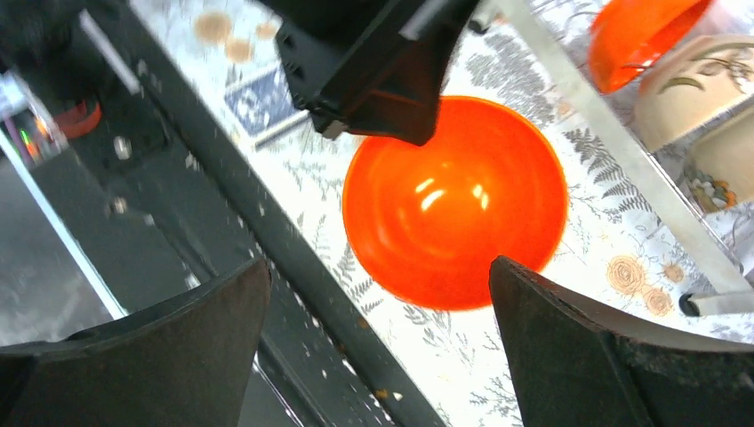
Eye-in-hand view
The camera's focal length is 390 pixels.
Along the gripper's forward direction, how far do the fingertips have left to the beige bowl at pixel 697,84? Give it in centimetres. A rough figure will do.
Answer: 20 cm or so.
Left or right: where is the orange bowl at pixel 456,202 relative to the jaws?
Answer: The orange bowl at pixel 456,202? right.
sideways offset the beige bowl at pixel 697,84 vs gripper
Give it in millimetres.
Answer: Estimate: 261 mm to the right.
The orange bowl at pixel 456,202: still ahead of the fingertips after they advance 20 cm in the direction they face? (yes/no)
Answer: No.
